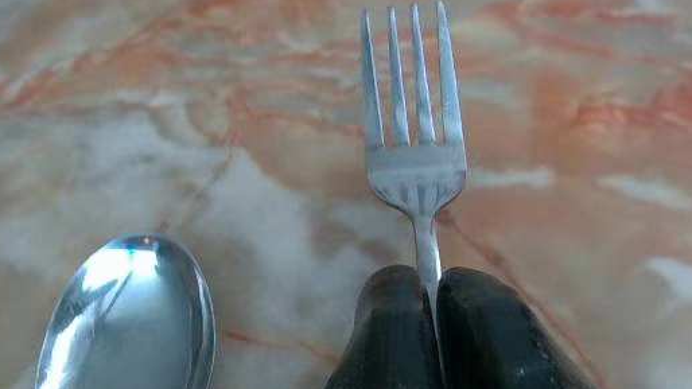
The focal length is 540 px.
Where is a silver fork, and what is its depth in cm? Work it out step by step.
Position in the image: (419, 177)
Endpoints: (366, 170), (465, 158)
Span in the image = √((465 - 366)² + (170 - 158)²) = 100 px
Physical span ≈ 2.6 cm
Depth = focal length × physical span / span in the image = 540 × 2.6 / 100 = 14.0 cm
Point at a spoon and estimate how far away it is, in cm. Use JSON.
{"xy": [125, 362], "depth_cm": 12.1}
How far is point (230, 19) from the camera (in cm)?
23.3
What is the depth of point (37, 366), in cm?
13.6
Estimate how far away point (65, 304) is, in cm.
13.3
